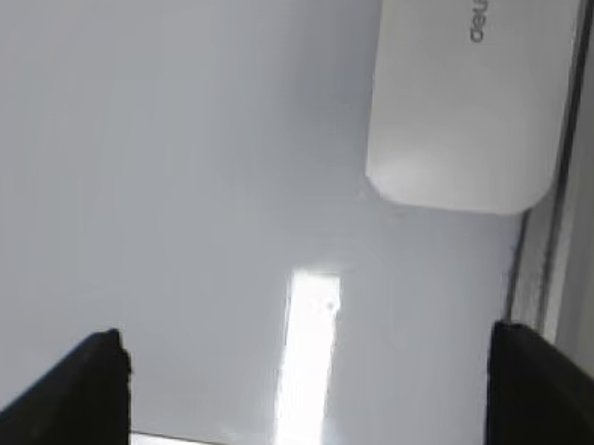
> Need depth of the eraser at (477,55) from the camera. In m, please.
Maybe 0.239 m.
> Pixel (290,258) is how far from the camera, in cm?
27.8 cm, roughly.
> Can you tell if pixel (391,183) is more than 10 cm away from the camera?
Yes
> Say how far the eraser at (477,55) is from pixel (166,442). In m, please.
Around 0.184 m.
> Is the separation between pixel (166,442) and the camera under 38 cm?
Yes
